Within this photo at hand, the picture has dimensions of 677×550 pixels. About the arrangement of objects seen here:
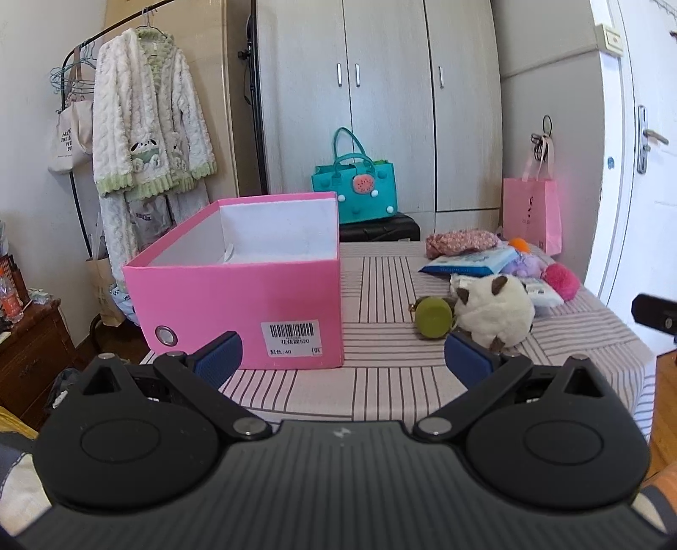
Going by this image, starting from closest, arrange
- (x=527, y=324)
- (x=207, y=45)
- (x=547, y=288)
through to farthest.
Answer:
(x=527, y=324)
(x=547, y=288)
(x=207, y=45)

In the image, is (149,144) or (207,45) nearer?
(149,144)

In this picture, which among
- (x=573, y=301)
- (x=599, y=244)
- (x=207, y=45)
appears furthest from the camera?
(x=207, y=45)

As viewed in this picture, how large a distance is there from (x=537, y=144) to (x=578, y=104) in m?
0.247

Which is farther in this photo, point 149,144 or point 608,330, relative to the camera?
point 149,144

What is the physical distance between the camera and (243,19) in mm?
1173

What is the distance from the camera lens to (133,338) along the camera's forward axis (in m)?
1.360

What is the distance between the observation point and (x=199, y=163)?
1.117 m

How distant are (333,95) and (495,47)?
2.601 feet

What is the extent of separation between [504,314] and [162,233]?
60.26 inches

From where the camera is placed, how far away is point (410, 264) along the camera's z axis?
49.2 centimetres

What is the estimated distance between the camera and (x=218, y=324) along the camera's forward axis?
25.8 centimetres

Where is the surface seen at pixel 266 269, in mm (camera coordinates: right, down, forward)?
(-57, 6, 238)

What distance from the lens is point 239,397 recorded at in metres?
0.246

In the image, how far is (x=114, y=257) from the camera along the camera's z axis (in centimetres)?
85.1

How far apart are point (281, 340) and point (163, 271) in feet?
0.386

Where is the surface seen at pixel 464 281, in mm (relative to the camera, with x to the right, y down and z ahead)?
(145, 24, 351)

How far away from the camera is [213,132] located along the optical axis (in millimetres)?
1216

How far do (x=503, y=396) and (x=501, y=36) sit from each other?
159.2 centimetres

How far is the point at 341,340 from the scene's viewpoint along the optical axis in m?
0.268

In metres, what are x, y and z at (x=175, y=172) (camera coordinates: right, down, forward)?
(-0.605, -0.324, 1.011)

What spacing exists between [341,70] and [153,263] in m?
1.103
